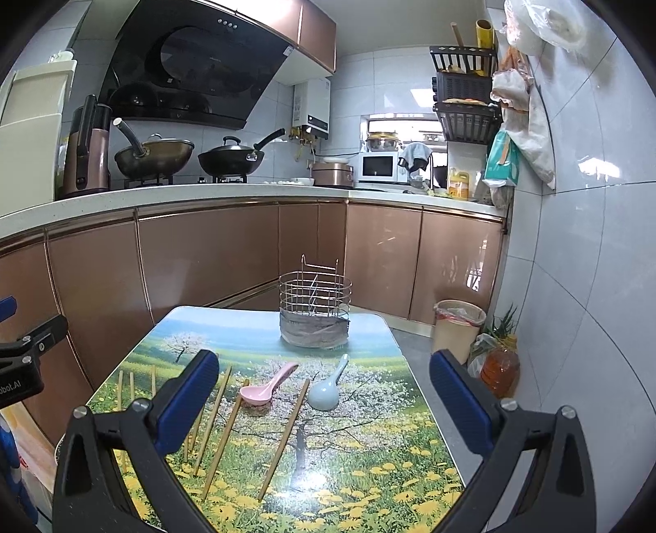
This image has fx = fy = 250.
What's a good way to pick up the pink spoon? Grip it by its handle.
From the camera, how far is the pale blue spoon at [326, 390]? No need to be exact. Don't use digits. thirty-eight centimetres
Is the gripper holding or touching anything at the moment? No, its jaws are open and not holding anything.
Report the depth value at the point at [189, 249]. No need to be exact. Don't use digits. sixty-five centimetres
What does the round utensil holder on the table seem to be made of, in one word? Metal
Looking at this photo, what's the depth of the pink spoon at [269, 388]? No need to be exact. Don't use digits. thirty-nine centimetres
